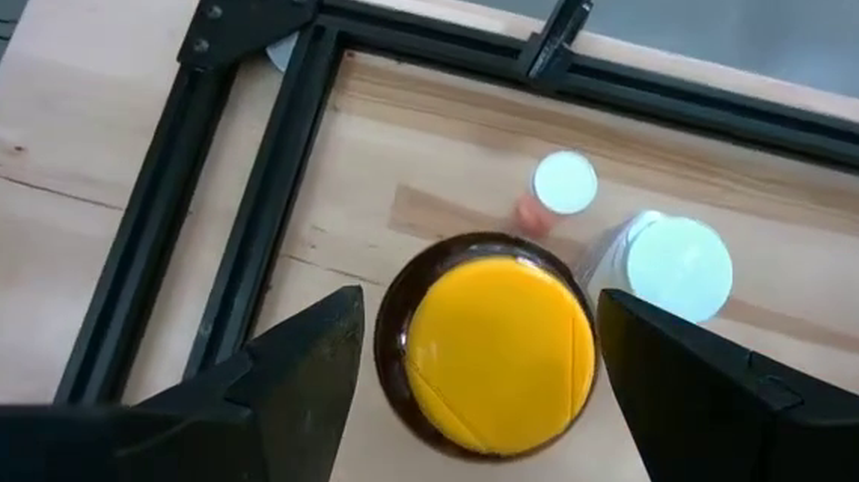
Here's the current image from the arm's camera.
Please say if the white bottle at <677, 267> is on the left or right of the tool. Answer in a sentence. To grasp the white bottle at <677, 267>, the jaws have to slide right.
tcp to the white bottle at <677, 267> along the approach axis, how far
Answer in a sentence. Ignoring sideways offset, the white bottle at <677, 267> is ahead of the fingertips along the gripper's axis by 2.4 in.
